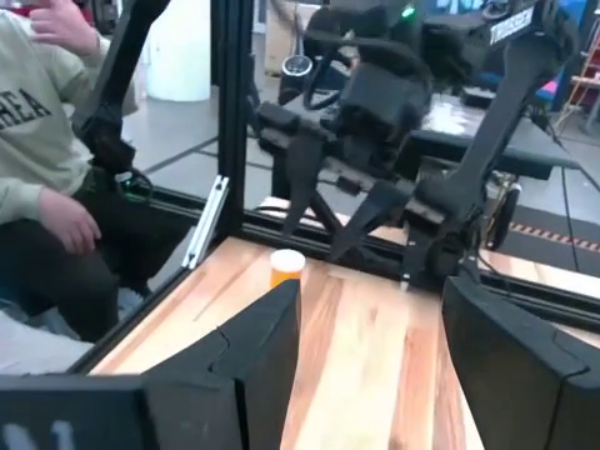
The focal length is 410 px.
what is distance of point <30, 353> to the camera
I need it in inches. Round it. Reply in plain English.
Looks like 28in.
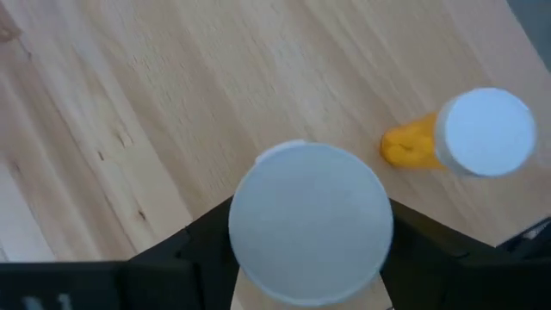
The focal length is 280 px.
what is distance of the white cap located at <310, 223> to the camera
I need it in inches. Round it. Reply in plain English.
Looks like 3in.
